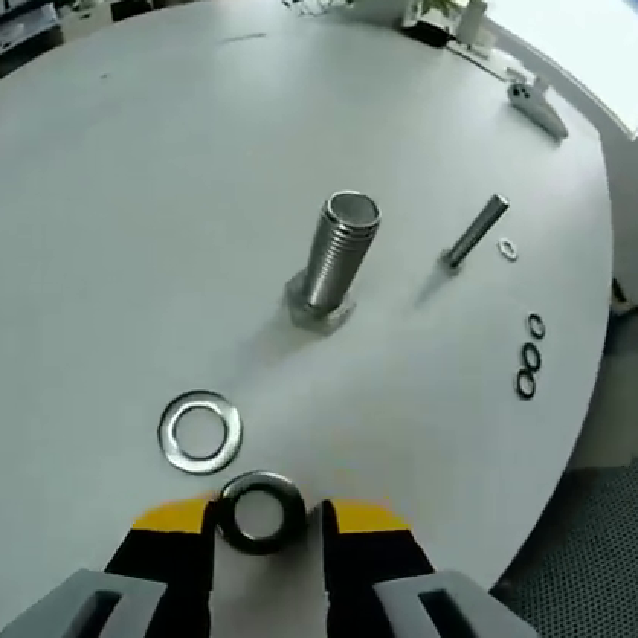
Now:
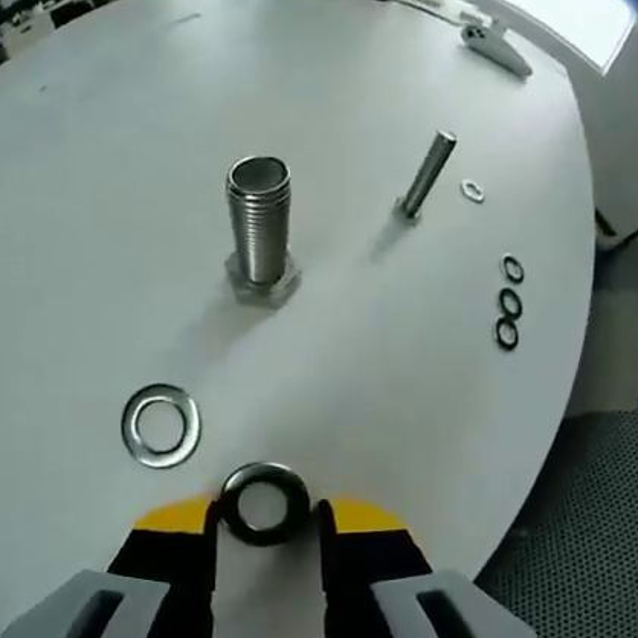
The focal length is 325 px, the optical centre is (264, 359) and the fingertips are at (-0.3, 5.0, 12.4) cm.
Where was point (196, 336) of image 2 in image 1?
[247, 350]
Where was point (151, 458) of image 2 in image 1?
[186, 463]
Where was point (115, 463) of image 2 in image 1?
[144, 463]
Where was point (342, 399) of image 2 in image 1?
[377, 426]
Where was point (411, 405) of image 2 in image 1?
[436, 439]
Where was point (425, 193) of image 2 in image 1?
[470, 247]
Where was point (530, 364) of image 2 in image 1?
[542, 414]
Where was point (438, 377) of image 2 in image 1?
[463, 417]
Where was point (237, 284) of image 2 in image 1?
[294, 305]
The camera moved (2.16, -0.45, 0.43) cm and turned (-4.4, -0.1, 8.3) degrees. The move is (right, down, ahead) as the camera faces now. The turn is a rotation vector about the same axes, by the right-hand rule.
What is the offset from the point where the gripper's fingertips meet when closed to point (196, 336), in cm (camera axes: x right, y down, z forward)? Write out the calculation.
In image 1: (247, 350)
Lens distortion: small
Without the rotation = (247, 350) rotated by (4.4, 0.1, -8.3) degrees = (245, 328)
Parallax in x = 245 − 196 = 49 px
Pixels from centre = 245 − 264 = -19 px
Depth = (focal length × move right − pixels from centre × move ahead) ÷ parallax = (325 × 2.16 − (-19) × 0.43) ÷ 49 = (702 − (-8.17)) ÷ 49 = 710.17 ÷ 49 = 14.5 cm
Right of the camera = (x − centre x) × depth ÷ focal length = (196 − 264) × 14.5 ÷ 325 = -3.0 cm
Down from the camera = (y − centre y) × depth ÷ focal length = (336 − 359) × 14.5 ÷ 325 = -1.0 cm
Offset = (right, down, depth) − fingertips = (-3.0, -1.0, 14.5) − (-0.3, 5.0, 12.4) = (-2.7, -6.0, 2.1) cm
Would the fingertips close on that exact spot? no
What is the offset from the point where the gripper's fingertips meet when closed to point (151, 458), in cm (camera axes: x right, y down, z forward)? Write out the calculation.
In image 1: (186, 463)
Lens distortion: too large to triangulate
Depth ≈ 13.0 cm
Right of the camera ≈ -4.9 cm
Down from the camera ≈ 4.3 cm
Offset = (right, down, depth) − fingertips = (-4.9, 4.3, 13.0) − (-0.3, 5.0, 12.4) = (-4.6, -0.7, 0.6) cm
Would the fingertips close on that exact spot? maybe
